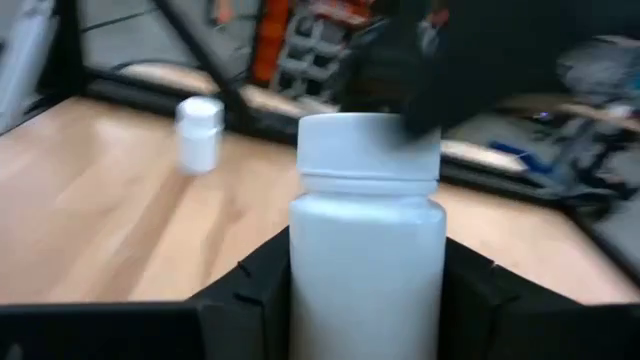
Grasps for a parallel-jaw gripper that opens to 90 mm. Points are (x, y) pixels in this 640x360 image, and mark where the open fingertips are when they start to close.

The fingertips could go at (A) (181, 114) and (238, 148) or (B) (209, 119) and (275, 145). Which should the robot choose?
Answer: A

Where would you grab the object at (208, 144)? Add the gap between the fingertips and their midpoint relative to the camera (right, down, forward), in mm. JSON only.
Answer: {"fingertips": [[168, 128], [230, 135]], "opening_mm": 60, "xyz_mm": [-125, -51, 331]}

